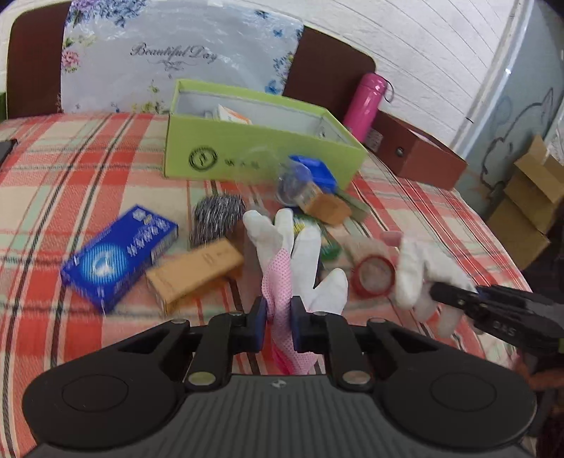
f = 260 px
**Question:** Range to the point at x=428, y=44?
**Answer:** Somewhere near 486 millimeters.

**Question:** How far is the point at x=115, y=229 from where the picture was taken?
**Answer:** Around 205 millimeters.

**Question:** Guess how far the point at x=277, y=90 is from the lens.
**Answer:** It's about 502 millimeters away.

**Question:** Which one is closer up, the point at x=482, y=248 or the point at x=87, y=343?
**Answer:** The point at x=87, y=343.

**Question:** Looking at this photo, what's the depth of the point at x=442, y=229?
**Answer:** The camera is 473 millimeters from the point at x=442, y=229.

